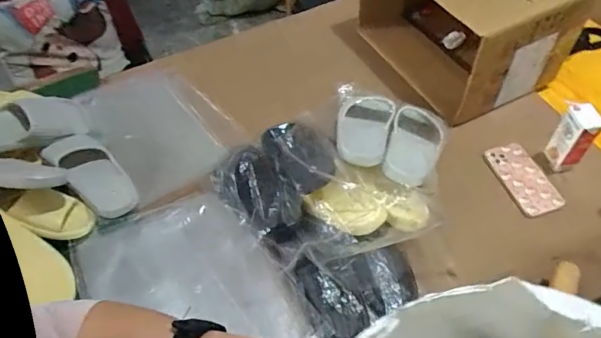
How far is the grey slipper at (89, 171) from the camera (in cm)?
91.6
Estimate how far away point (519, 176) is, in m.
0.86
